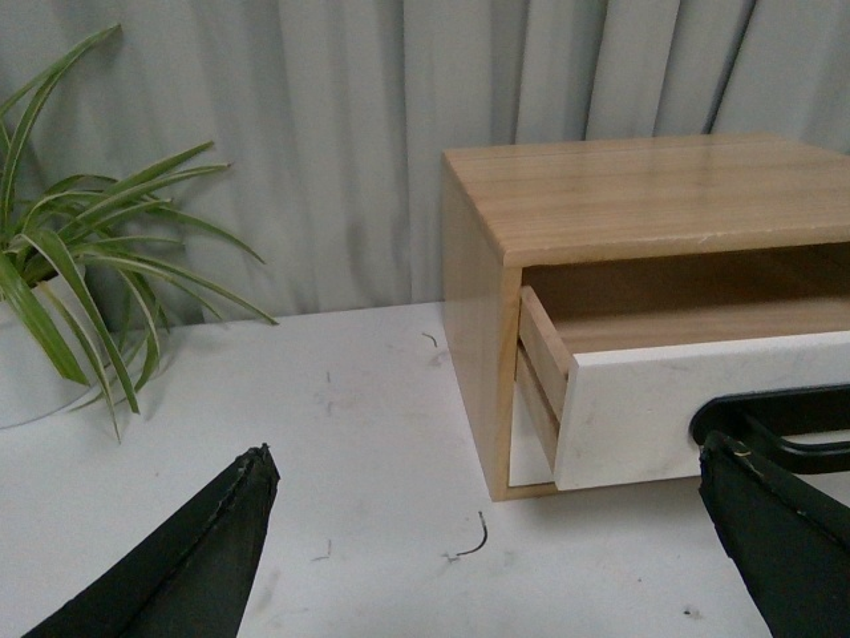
Under 30 cm from my fingertips to the drawer seen at column 638, row 406? Answer yes or no. Answer: yes
